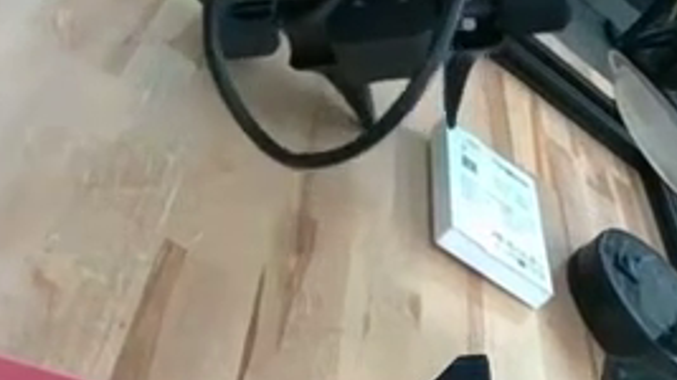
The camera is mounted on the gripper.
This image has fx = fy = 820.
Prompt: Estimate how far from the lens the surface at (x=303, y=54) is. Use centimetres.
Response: 44.7 centimetres.

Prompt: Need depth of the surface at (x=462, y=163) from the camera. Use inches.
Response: 20.2 inches.

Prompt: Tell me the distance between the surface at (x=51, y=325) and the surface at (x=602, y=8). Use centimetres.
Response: 384.2 centimetres.

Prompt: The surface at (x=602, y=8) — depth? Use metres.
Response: 3.787 metres.

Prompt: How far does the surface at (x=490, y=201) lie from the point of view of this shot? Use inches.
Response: 20.0 inches.

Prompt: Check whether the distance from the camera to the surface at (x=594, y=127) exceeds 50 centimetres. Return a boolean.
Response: True

